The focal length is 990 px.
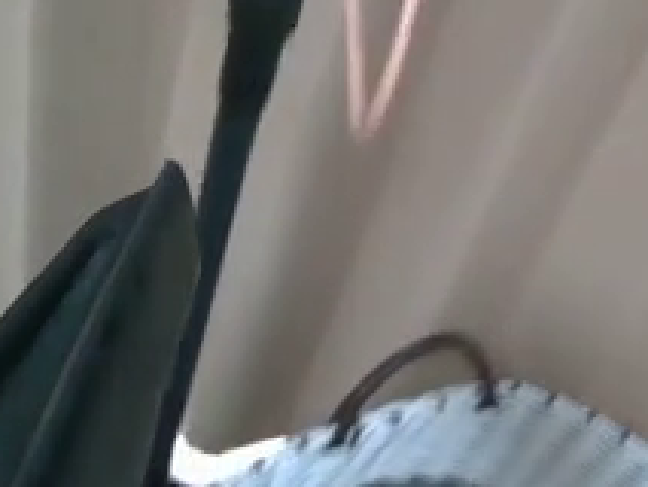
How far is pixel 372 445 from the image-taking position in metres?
0.767

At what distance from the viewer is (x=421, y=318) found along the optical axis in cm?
91.6

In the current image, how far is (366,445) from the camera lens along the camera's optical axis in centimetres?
75.9

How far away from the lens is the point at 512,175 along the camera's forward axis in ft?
2.912

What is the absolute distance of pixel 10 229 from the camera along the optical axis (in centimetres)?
102.2

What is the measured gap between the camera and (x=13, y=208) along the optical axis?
0.999 m

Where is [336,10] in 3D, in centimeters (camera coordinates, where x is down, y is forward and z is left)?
(-18.1, 78.0, -1.3)

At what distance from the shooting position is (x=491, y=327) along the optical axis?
0.863 meters

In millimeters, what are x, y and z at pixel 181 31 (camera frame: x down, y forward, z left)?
(-168, 813, 109)

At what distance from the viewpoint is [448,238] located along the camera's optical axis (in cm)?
94.0

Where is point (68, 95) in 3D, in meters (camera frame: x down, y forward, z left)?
(-0.125, 0.886, 0.211)

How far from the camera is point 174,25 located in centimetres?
80.9
